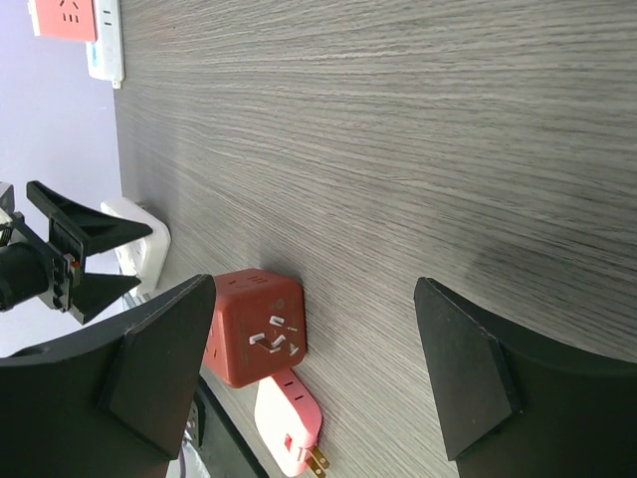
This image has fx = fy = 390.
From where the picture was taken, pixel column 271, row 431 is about 0.280 m away.
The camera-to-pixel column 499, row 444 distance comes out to 0.080 m.
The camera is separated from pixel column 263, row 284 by 0.240 m.
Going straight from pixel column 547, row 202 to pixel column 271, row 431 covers 0.242 m.
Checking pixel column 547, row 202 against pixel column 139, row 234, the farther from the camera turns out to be pixel column 139, row 234.
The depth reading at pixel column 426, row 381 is 0.179 m.
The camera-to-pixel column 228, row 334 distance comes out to 0.217 m.
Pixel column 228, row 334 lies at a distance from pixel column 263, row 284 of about 0.038 m.
